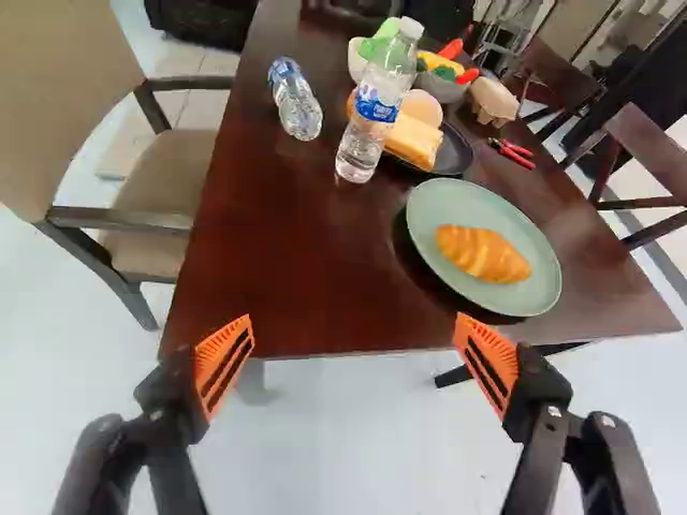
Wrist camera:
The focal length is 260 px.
If the camera had to dodge the croissant, which way should it dodge, left or right?

Left

To move the croissant closer to the middle of the picture, which way would it have to go, right or left?

Left

